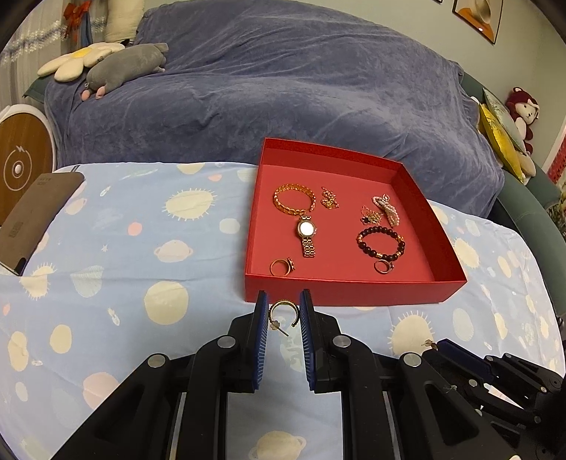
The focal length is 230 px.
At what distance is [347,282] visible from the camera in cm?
17.7

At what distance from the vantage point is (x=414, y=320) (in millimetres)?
209

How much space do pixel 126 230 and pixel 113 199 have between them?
74 mm

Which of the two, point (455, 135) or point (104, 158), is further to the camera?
point (455, 135)

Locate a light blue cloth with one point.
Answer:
(136,258)

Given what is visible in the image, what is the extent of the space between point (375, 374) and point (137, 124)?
904 mm

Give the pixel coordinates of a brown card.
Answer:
(32,221)

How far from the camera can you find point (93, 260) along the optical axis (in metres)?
0.194

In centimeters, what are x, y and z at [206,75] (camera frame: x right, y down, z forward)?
(-32.6, -66.1, 78.3)

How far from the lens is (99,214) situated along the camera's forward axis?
0.778 feet

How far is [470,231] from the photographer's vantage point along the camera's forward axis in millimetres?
352

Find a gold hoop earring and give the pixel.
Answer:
(283,311)

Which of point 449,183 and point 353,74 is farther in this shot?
point 353,74

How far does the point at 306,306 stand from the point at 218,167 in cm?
28.9

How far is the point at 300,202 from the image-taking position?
31.0 cm

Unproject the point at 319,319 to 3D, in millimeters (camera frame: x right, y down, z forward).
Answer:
(16, 38, 93)

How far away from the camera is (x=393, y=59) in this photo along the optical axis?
2.913 ft

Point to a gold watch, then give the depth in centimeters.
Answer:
(307, 229), 26.3 centimeters

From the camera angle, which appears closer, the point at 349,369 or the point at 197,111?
the point at 349,369

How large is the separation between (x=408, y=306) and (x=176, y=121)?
801 millimetres

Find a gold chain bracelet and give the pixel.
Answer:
(294, 199)

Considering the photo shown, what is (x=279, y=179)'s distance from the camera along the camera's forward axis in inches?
13.36

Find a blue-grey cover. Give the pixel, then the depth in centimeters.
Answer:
(284, 84), 75.7 centimeters
